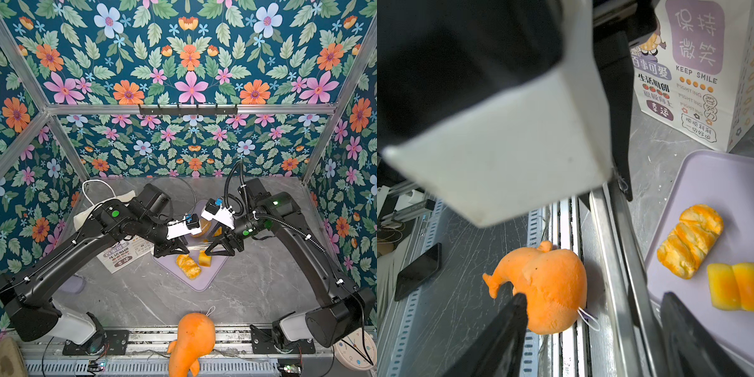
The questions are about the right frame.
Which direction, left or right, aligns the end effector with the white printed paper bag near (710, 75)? Right.
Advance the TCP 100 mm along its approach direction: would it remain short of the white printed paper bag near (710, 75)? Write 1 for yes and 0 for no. 1
